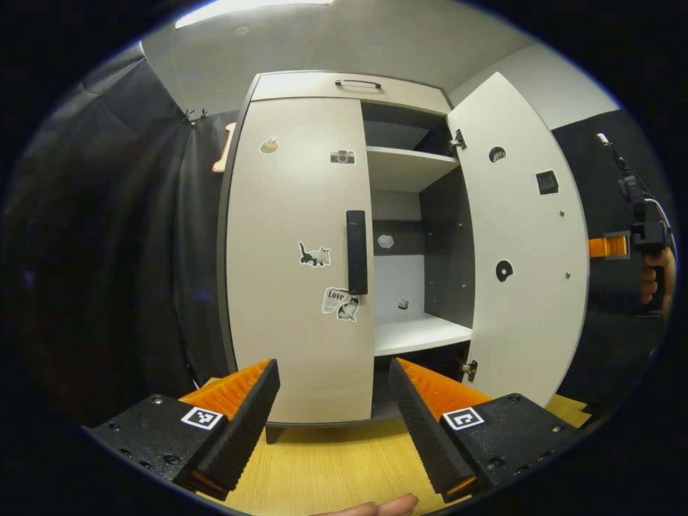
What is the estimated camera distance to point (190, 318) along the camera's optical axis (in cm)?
71.0

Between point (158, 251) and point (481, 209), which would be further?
point (158, 251)

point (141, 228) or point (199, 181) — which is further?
point (199, 181)

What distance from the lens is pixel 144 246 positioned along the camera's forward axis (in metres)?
0.53

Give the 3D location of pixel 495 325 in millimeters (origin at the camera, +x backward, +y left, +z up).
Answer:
(-351, -291, -145)

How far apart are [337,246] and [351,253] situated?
38 mm

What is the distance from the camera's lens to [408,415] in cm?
8.9

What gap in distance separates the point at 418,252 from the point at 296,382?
55.6 centimetres

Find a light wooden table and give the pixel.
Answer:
(322, 465)

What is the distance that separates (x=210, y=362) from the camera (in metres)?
0.72

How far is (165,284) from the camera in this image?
0.65m

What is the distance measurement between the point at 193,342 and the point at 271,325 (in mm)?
639

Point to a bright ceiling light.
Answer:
[251,1]

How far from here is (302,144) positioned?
376 millimetres

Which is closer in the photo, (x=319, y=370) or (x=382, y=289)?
(x=319, y=370)

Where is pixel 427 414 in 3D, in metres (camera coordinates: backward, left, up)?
(-0.073, -0.037, -0.077)

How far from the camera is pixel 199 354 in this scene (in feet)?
2.32

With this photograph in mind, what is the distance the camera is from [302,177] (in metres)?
0.37

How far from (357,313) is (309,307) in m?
0.08
